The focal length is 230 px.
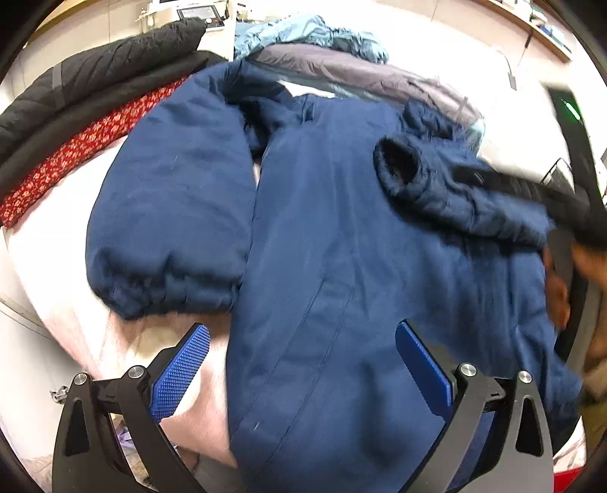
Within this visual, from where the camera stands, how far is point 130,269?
0.097 meters

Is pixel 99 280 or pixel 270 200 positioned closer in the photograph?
pixel 99 280

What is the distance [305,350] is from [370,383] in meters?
0.046

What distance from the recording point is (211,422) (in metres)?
0.119

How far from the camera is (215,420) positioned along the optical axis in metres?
0.120

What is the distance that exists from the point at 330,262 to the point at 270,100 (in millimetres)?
223

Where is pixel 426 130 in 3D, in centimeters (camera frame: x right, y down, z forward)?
(23.9, -24.0, 35.4)

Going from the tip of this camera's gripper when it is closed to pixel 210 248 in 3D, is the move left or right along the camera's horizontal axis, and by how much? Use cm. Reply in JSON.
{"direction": "left", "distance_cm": 5.0}

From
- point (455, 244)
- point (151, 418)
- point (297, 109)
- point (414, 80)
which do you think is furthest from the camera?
point (414, 80)

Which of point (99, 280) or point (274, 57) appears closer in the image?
point (99, 280)

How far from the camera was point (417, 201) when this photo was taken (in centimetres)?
22.8

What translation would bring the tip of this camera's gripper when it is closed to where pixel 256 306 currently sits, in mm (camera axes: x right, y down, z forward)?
(-25, -5, 4)

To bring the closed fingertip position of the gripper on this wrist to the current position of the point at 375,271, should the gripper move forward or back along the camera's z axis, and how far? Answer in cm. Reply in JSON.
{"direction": "forward", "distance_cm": 4.7}

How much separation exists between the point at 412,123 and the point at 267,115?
0.288 m

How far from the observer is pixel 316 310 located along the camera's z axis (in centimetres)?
14.8

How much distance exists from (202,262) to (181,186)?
0.183 ft

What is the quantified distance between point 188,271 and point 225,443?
11.5 cm

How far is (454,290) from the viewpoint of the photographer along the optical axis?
19.4 cm

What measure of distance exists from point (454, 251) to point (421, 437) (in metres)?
0.194

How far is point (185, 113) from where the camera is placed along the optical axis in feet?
0.534

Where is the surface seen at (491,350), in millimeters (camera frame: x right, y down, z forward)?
(183, 90, 156)

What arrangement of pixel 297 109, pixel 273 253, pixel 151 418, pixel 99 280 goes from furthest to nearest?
pixel 297 109 > pixel 273 253 > pixel 99 280 > pixel 151 418

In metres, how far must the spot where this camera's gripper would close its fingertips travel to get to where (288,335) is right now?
0.013

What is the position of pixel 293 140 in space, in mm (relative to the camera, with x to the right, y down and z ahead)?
(-7, -120, 224)

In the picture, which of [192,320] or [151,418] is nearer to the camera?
[151,418]

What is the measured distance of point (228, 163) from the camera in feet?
0.565

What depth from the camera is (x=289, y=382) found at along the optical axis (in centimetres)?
11.6
